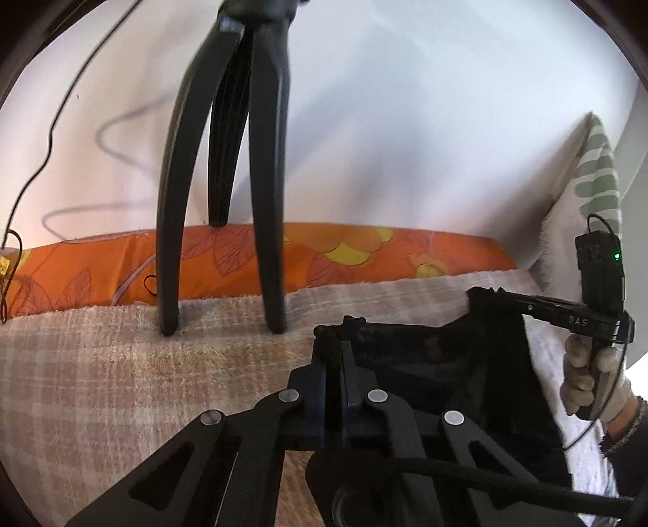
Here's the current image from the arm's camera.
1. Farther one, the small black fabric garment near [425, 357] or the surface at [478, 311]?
surface at [478, 311]
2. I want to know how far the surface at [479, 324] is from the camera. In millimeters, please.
191
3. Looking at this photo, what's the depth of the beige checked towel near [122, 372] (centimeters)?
9.1
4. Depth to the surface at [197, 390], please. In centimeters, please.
10.4
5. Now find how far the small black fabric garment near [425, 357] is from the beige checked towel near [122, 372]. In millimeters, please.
185
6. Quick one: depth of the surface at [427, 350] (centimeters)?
15.8
